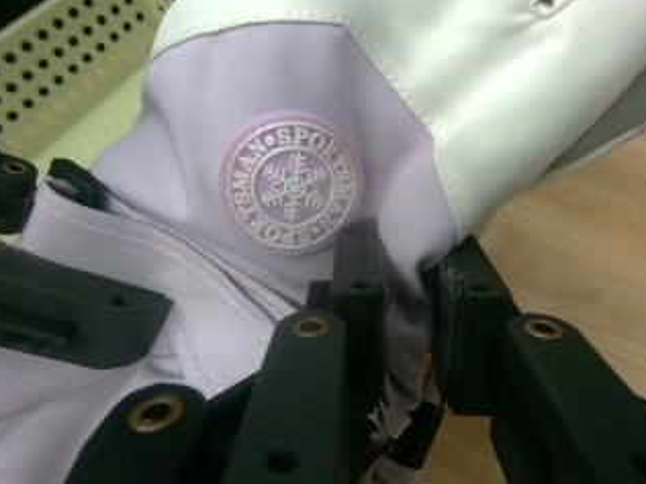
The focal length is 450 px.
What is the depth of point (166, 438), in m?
0.052
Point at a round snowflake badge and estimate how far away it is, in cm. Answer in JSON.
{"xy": [293, 184], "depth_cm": 9.1}
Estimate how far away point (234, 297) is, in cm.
9.5
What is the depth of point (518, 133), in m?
0.084
